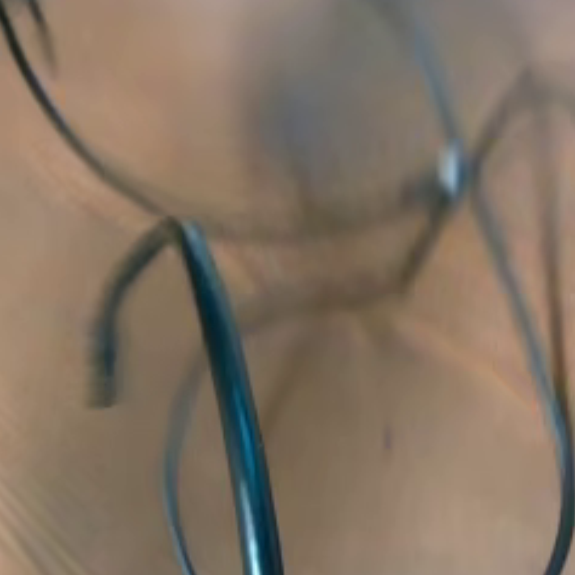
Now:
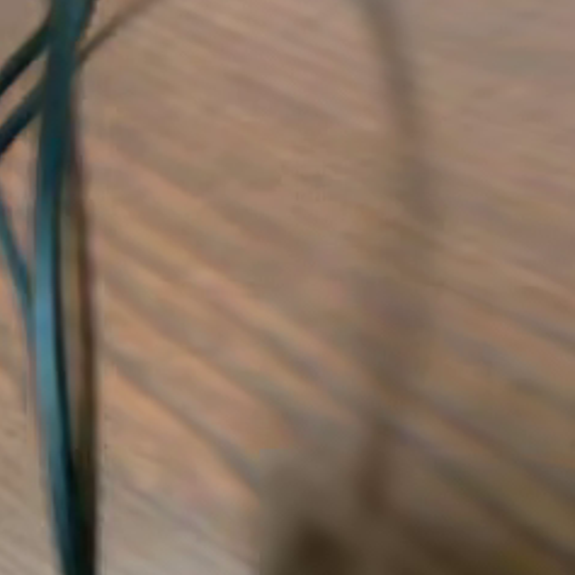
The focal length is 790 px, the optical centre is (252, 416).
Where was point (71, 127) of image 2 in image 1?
[560, 263]
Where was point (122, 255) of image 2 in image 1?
out of view
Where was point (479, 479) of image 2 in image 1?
out of view
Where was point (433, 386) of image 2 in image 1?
out of view
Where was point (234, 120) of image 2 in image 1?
out of view
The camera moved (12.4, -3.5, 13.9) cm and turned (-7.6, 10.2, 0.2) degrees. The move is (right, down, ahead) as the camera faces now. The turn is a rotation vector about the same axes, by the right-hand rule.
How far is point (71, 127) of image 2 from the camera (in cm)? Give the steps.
Match in image 1: (560, 263)
Lens distortion: small
Without the rotation = (560, 263) rotated by (7.6, -10.2, -0.2) degrees = (414, 161)
Disparity in x = 414 - 71 = 343 px
Pixels from centre = 414 - 252 = 162 px
Depth = (focal length * move right - pixels from centre * move ahead) / disparity = (790 * 12.4 - 162 * 13.9) / 343 = (9796 - 2251.8) / 343 = 7544.2 / 343 = 22.0 cm
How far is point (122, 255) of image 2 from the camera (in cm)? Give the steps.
Match in image 1: out of view, so can't triangulate
Estimated depth ≈ 20.1 cm
